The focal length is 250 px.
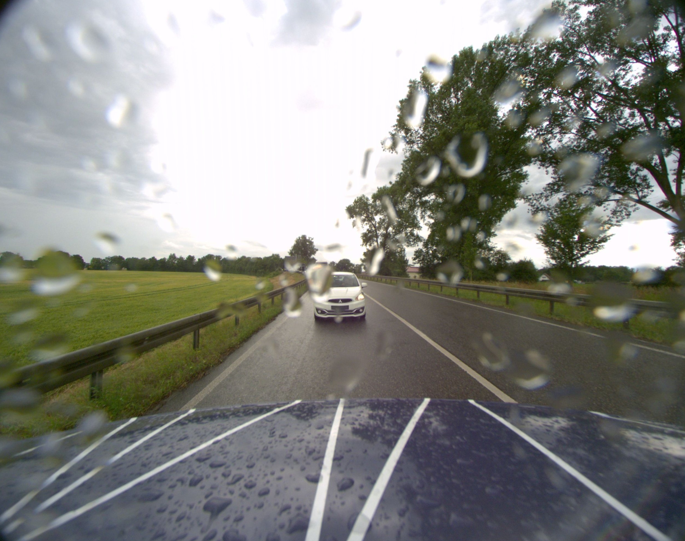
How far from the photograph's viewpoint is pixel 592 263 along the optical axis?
15054 millimetres

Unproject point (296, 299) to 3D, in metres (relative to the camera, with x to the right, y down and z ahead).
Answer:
(-2.52, 1.58, 13.67)

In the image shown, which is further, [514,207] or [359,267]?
[359,267]

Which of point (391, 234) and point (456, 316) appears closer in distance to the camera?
point (456, 316)

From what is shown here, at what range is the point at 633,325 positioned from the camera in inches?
273

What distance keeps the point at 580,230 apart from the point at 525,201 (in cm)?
2363

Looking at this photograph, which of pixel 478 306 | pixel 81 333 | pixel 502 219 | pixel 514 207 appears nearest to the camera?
pixel 478 306

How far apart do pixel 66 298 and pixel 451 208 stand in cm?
4188

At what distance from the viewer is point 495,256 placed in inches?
1987

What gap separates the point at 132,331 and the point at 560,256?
23773 mm

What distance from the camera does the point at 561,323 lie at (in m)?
6.96

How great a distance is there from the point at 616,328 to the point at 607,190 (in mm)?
28393

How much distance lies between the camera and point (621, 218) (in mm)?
24578

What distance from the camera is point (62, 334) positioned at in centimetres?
1109

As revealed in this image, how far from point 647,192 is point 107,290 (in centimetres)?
6123

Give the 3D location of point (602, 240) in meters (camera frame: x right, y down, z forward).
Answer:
(14.48, -1.67, 13.85)

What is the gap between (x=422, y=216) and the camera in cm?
3598

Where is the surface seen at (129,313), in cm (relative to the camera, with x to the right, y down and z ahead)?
(-1420, 286, 1678)

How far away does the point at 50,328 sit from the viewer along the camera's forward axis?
12.0 metres

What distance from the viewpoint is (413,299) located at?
13.0 metres

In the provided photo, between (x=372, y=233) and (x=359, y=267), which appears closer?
(x=372, y=233)

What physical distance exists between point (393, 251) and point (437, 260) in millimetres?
13240

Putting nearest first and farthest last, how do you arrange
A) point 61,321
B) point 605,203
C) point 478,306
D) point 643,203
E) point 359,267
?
point 478,306 < point 61,321 < point 643,203 < point 605,203 < point 359,267
